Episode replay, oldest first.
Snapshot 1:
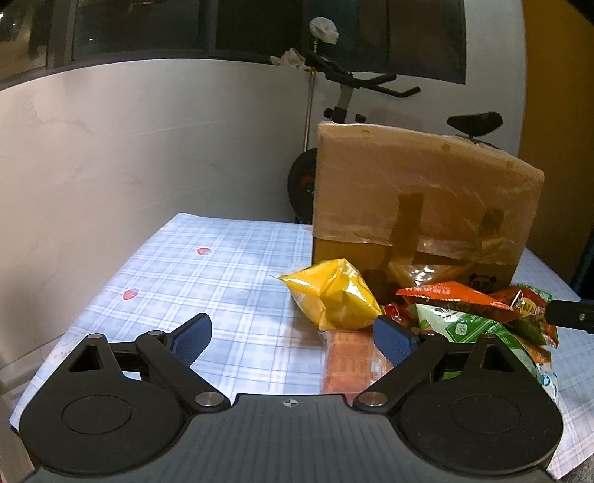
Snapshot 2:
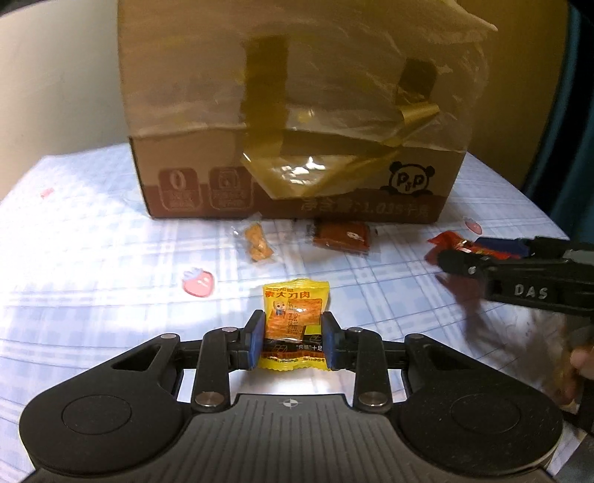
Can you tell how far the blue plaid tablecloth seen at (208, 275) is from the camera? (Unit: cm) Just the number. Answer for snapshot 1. 41.7
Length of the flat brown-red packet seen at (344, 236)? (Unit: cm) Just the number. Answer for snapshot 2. 5.0
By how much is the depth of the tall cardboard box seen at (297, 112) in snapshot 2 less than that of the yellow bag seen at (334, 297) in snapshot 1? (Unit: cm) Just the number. 9.5
